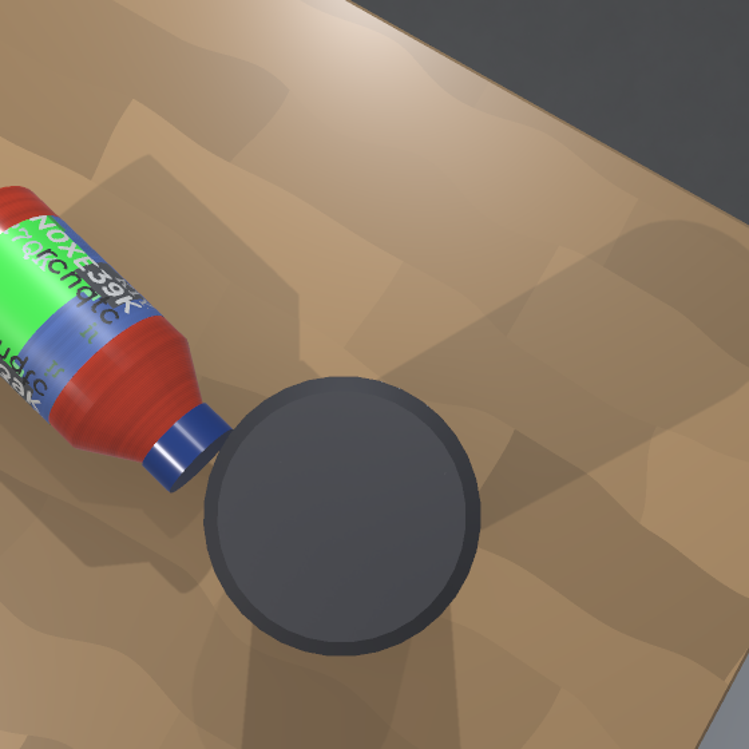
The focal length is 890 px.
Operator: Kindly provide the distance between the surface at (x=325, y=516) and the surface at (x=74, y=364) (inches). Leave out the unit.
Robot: 4.6
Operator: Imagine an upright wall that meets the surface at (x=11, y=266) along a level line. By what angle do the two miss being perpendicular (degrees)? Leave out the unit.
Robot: 12
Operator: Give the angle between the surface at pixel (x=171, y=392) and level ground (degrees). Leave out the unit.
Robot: 47
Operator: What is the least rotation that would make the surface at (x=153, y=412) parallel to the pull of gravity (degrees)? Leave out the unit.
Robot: 58
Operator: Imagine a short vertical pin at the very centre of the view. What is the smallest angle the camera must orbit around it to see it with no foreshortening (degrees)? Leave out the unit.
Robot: 84
